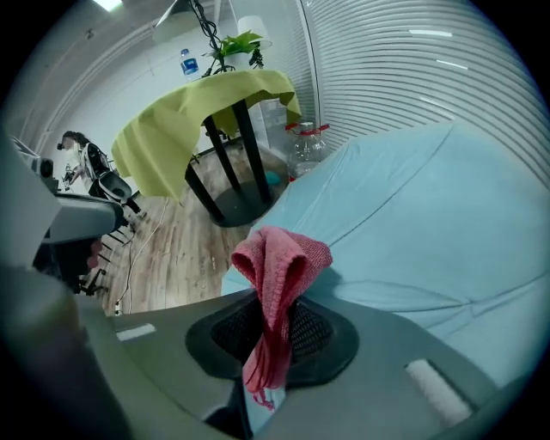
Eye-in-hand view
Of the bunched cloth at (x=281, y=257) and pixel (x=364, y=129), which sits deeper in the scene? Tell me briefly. Pixel (x=364, y=129) is the farther one.
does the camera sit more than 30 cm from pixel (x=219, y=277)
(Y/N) Y
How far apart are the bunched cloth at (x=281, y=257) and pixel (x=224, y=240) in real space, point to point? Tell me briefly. That's roughly 87.1 cm.
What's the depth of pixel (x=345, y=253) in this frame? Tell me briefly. Depth: 12.6 cm.
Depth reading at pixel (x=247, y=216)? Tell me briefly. Roughly 94.0 cm from the viewpoint.
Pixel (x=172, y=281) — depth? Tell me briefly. 74.4 cm.
